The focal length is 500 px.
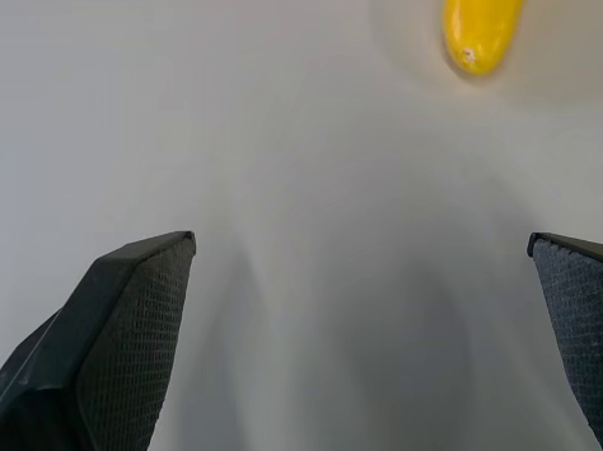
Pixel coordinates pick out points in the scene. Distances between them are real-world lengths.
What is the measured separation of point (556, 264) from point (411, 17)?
0.133 m

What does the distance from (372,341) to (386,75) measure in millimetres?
97

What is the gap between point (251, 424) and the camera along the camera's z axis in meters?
0.111

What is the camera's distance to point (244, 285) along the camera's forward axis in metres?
0.131

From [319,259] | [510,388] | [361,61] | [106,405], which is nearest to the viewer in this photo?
[106,405]

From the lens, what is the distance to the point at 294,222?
141 millimetres

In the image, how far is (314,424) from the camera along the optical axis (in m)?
0.109

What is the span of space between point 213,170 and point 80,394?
0.102 m

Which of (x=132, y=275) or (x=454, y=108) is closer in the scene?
(x=132, y=275)

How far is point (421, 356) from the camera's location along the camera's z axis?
0.113 m

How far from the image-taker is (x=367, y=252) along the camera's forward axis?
0.132 metres

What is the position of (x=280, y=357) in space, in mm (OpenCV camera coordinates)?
(-5, 31, 119)

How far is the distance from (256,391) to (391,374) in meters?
0.031

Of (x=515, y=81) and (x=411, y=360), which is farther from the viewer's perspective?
(x=515, y=81)

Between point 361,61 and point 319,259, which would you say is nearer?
point 319,259

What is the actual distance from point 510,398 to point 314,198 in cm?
7.2

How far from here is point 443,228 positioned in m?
0.132

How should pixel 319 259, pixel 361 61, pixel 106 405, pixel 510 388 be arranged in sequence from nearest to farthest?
pixel 106 405 < pixel 510 388 < pixel 319 259 < pixel 361 61

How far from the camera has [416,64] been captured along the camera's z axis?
0.173 m

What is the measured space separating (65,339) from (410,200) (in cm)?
9.9

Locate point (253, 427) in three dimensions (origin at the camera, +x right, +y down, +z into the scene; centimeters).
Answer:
(-1.0, 4.4, 11.0)

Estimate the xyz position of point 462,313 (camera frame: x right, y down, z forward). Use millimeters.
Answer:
(38, 21, 117)

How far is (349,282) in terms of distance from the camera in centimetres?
12.8
